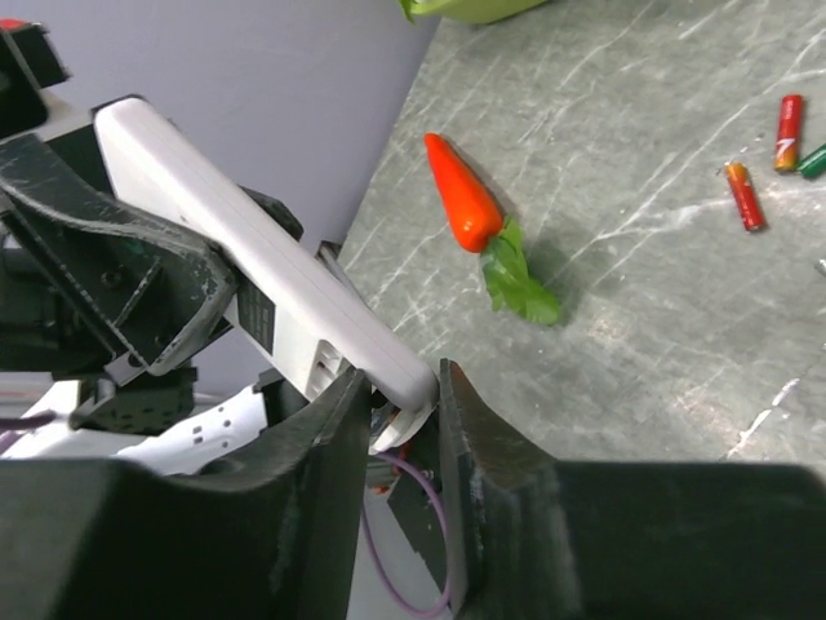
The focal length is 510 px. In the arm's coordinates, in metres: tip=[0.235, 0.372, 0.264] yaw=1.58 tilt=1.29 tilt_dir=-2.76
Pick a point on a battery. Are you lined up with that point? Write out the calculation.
Battery: pixel (736, 171)
Going straight down, the gripper lands at: (745, 400)
Gap right in the picture ≈ 0.017 m
Gap up in the picture ≈ 0.139 m
Picture right, in the arm's axes = (cos(yaw), sin(yaw)) = (cos(1.58), sin(1.58)) = (-0.009, 1.000)
Picture up, in the arm's axes = (-sin(yaw), cos(yaw)) = (-1.000, -0.009)
Move = gap right * picture right + gap up * picture up = 0.017 * (-0.009, 1.000) + 0.139 * (-1.000, -0.009) = (-0.139, 0.016) m
Goal = tip + move = (0.235, 0.372) + (-0.139, 0.016) = (0.096, 0.388) m
Distance to move = sqrt((-0.139)^2 + 0.016^2) = 0.140 m
Lined up (within 0.02 m)? 0.140 >= 0.02, so no
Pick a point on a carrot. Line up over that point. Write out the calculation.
Carrot: pixel (474, 218)
Going straight down, the gripper lands at: (745, 400)
Gap right in the picture ≈ -0.180 m
Gap up in the picture ≈ 0.163 m
Picture right, in the arm's axes = (cos(yaw), sin(yaw)) = (cos(1.58), sin(1.58)) = (-0.009, 1.000)
Picture up, in the arm's axes = (-sin(yaw), cos(yaw)) = (-1.000, -0.009)
Move = gap right * picture right + gap up * picture up = -0.180 * (-0.009, 1.000) + 0.163 * (-1.000, -0.009) = (-0.161, -0.181) m
Goal = tip + move = (0.235, 0.372) + (-0.161, -0.181) = (0.074, 0.191) m
Distance to move = sqrt((-0.161)^2 + (-0.181)^2) = 0.242 m
Lined up before moving (within 0.02 m)? 0.242 >= 0.02, so no
